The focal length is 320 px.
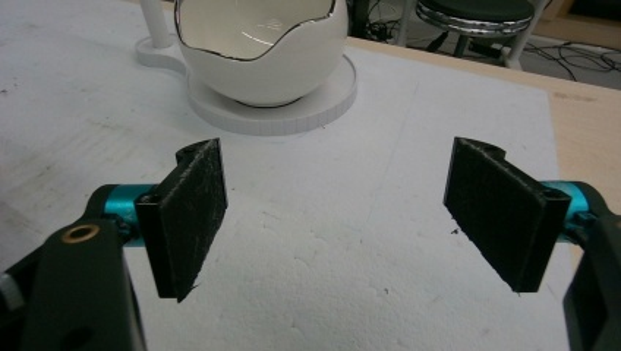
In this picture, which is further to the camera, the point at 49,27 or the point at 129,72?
the point at 49,27

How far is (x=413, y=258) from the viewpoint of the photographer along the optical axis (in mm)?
188

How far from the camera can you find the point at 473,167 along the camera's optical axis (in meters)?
0.095

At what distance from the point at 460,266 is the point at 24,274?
191mm

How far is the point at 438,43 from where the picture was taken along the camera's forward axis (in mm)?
925

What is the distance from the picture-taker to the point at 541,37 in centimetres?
217.2

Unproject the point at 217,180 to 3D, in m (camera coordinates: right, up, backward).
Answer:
(-0.032, -0.002, -0.109)

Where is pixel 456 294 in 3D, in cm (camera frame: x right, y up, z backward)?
(7.9, -6.5, -17.2)

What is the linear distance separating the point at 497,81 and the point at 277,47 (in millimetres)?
257

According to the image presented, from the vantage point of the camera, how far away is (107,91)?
31.0 centimetres

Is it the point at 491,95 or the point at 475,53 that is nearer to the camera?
the point at 491,95

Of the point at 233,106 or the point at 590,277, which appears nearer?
the point at 590,277

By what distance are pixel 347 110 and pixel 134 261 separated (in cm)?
20.7

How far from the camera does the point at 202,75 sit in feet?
0.787

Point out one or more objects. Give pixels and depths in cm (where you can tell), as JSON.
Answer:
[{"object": "white eggshell-shaped bowl", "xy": [261, 50]}, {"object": "bare wooden desk", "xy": [579, 110], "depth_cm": 32.2}]

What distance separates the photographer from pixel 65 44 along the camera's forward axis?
38.4 cm

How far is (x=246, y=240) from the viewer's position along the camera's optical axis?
19.5 centimetres

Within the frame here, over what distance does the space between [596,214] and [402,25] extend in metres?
1.831
